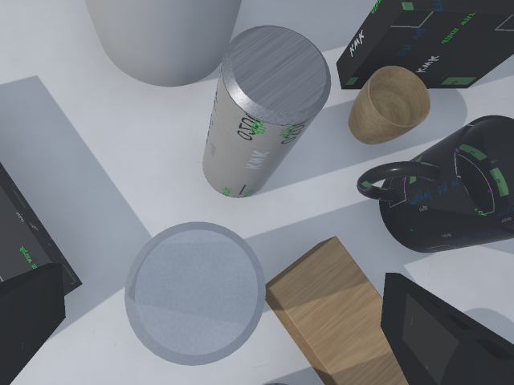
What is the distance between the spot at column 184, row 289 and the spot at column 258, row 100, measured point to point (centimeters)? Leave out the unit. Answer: 9
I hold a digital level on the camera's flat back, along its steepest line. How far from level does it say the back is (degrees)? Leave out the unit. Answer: 20
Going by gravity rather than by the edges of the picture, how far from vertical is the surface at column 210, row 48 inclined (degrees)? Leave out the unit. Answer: 3
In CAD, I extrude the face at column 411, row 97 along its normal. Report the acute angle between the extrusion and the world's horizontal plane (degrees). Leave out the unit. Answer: 4
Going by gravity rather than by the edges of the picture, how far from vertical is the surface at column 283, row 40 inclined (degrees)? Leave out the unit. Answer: 90
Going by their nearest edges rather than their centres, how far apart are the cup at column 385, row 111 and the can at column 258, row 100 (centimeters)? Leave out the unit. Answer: 7
